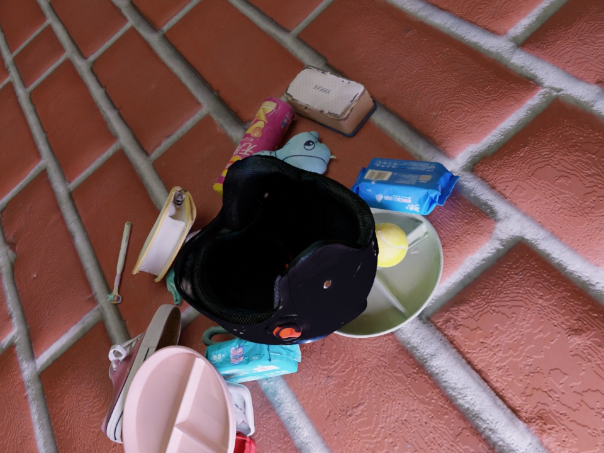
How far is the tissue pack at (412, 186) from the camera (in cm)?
89.6
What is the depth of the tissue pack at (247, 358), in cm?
87.6
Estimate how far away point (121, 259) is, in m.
1.178
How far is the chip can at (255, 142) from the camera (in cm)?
111.1
